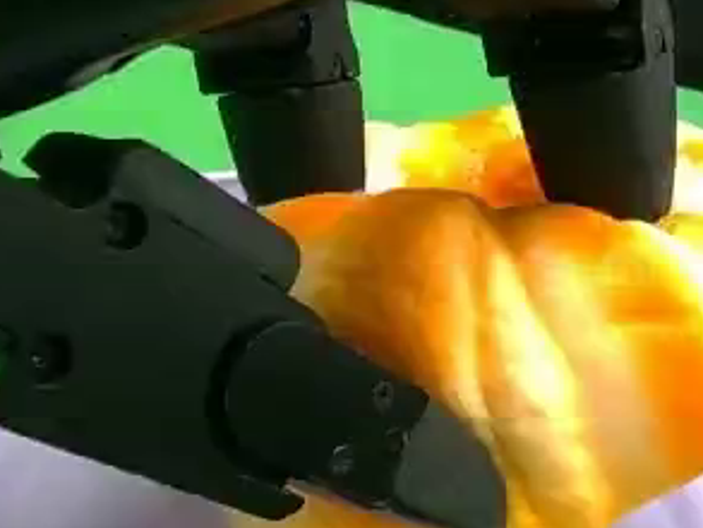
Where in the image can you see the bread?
(569,334)

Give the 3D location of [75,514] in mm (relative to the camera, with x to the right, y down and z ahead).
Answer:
(-48, 45, 184)

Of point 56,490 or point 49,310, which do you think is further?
point 56,490

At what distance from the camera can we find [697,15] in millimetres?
869

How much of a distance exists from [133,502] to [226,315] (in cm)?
10.5

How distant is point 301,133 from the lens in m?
0.156

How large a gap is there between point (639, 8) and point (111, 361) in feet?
0.284

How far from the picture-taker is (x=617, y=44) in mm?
132

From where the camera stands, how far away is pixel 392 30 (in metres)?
0.445

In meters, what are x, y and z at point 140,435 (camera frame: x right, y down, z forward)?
(-0.019, 0.015, 0.091)

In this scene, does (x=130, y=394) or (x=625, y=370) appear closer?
(x=130, y=394)

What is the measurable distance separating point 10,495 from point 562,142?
0.116 m

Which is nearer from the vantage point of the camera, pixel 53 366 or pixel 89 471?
pixel 53 366

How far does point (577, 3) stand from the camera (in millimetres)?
124

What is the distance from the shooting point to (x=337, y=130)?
15.8 centimetres

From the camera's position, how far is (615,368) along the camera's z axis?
131mm

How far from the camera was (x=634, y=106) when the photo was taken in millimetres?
135

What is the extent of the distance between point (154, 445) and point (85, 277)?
0.017m
